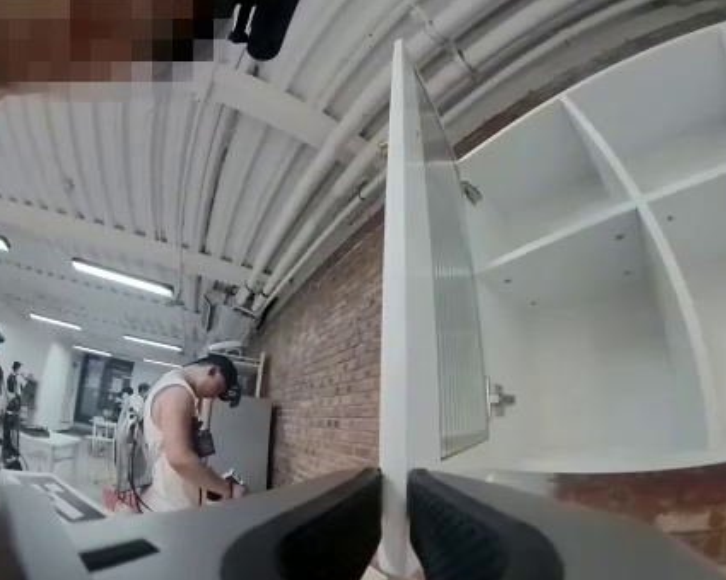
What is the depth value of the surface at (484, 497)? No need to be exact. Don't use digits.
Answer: six centimetres
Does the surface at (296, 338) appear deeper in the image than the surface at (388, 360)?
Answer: yes
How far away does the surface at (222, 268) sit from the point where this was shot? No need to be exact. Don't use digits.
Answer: two hundred seventy-eight centimetres
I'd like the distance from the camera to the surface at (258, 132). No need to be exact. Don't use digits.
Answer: one hundred fifty-three centimetres
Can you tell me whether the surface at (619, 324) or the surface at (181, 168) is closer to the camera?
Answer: the surface at (619, 324)
